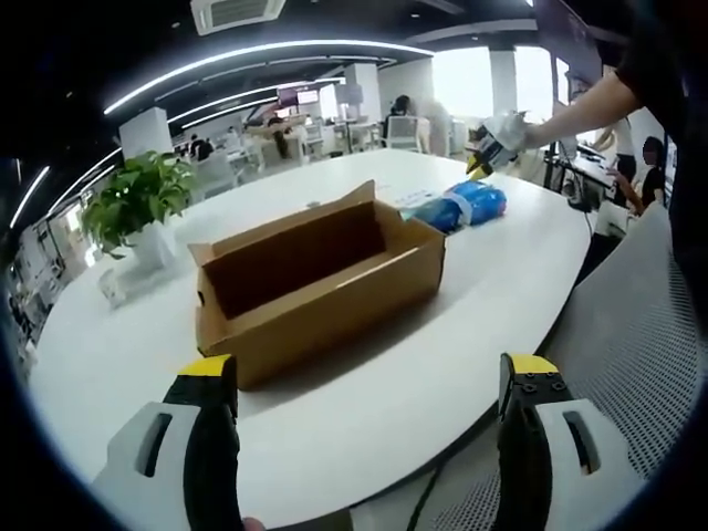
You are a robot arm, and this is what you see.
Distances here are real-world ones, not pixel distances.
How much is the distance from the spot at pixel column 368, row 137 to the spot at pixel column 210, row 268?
Around 15.2 ft, point to point.

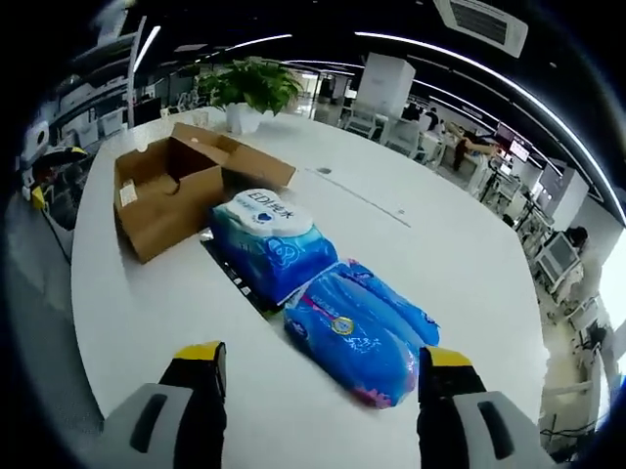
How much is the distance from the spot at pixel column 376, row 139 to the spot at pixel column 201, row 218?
Around 10.8 ft, point to point.

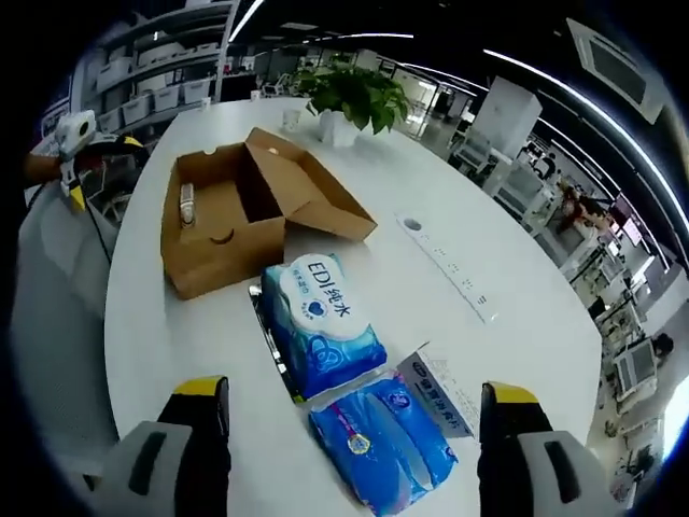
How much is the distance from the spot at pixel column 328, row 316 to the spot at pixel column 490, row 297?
Around 1.1 ft, point to point.

